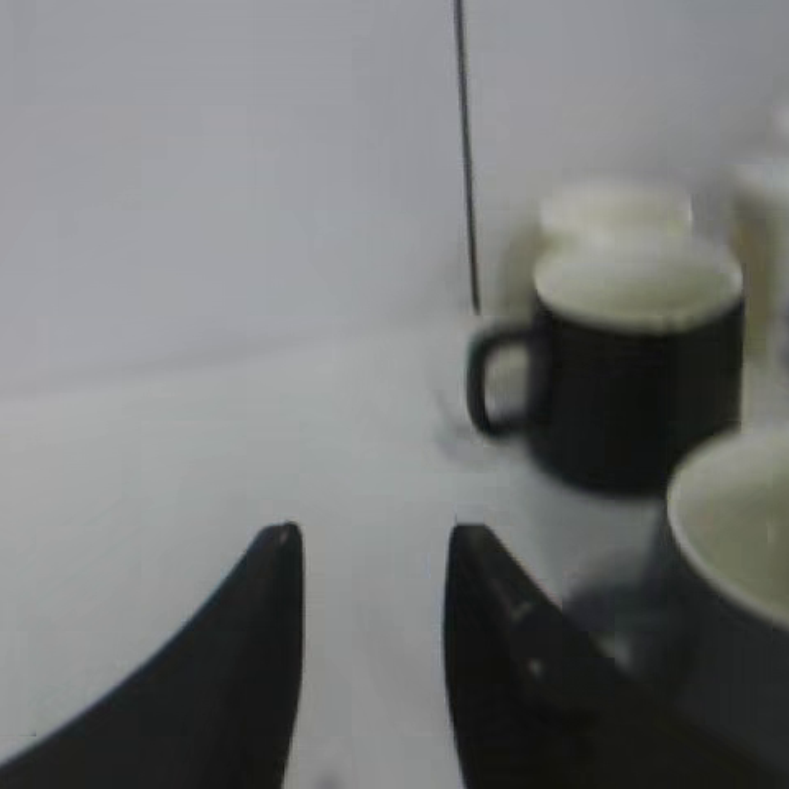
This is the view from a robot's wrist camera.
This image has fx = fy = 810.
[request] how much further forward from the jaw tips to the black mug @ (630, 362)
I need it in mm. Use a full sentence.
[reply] Depth-wise, along the approach, the black mug @ (630, 362) lies in front of the fingers by 187 millimeters.
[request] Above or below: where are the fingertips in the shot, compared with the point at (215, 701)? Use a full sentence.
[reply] In the shot, the fingertips are above the point at (215, 701).
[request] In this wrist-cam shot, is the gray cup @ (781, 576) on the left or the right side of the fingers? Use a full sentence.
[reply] Relative to the gripper, the gray cup @ (781, 576) is on the right.
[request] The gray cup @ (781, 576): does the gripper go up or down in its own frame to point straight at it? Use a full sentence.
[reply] To aim directly at the gray cup @ (781, 576), the end effector must shift, in its own frame, down.
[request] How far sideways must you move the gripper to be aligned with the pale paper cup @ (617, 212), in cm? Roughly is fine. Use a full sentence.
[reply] The side-to-side move that centers the gripper on the pale paper cup @ (617, 212) is 13 centimeters right.
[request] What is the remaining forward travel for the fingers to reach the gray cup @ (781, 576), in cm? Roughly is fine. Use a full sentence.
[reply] Only counting the approach direction, the gray cup @ (781, 576) is forward of the fingertip plane by 11 centimeters.
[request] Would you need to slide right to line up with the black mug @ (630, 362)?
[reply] yes
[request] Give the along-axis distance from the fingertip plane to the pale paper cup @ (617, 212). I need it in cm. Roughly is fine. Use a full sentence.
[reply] The approach depth from the fingertips to the pale paper cup @ (617, 212) is about 32 centimeters.
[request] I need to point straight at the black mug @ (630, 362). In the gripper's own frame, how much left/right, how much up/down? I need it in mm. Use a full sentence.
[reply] To center the black mug @ (630, 362) on the tool axis, the gripper moves 101 millimeters right and 32 millimeters down.
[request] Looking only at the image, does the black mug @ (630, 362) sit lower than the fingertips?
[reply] No.
